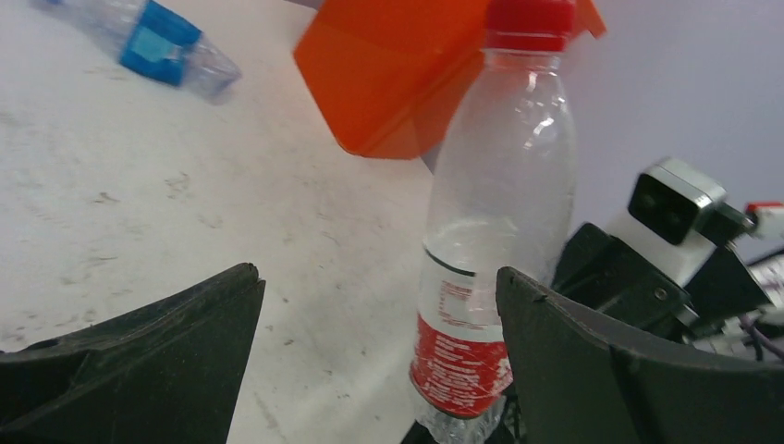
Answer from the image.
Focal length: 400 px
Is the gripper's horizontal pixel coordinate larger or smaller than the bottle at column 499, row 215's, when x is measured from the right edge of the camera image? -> larger
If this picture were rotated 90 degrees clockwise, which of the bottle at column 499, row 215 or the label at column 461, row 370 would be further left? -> the label
